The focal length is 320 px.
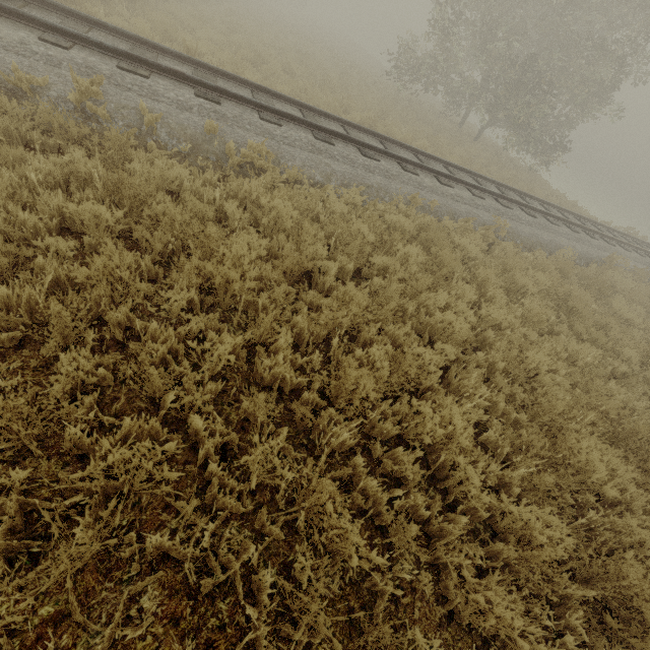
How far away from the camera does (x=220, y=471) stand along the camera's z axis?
8.86 feet

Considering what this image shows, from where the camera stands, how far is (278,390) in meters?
3.65

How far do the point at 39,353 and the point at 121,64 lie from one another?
252 inches

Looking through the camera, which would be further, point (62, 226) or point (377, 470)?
point (62, 226)

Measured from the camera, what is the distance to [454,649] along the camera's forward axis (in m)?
2.65

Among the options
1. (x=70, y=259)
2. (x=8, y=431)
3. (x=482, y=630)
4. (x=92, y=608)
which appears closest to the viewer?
(x=92, y=608)

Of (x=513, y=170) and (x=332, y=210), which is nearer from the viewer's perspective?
(x=332, y=210)

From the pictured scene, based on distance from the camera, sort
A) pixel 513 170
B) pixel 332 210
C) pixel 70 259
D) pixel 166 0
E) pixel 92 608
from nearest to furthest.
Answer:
1. pixel 92 608
2. pixel 70 259
3. pixel 332 210
4. pixel 166 0
5. pixel 513 170

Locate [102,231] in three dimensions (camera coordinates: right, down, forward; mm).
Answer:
(-2681, -1130, 3908)

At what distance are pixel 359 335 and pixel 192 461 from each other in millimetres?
2541

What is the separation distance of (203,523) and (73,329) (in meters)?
2.30

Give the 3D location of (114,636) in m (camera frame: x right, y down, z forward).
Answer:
(-1.31, 1.93, 2.02)

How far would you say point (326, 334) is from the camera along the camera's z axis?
445cm

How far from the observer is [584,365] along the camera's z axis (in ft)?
20.7

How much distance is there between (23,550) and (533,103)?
23184 mm

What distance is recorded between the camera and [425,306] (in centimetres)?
553

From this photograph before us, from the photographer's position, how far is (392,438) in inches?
150

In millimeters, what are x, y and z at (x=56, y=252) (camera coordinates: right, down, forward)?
(-2872, -776, 3475)

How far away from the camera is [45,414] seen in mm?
2395

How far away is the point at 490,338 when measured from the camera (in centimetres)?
573

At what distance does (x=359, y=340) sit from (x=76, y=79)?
19.7 ft

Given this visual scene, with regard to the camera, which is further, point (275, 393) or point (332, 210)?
point (332, 210)

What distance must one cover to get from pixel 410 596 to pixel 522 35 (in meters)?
23.7
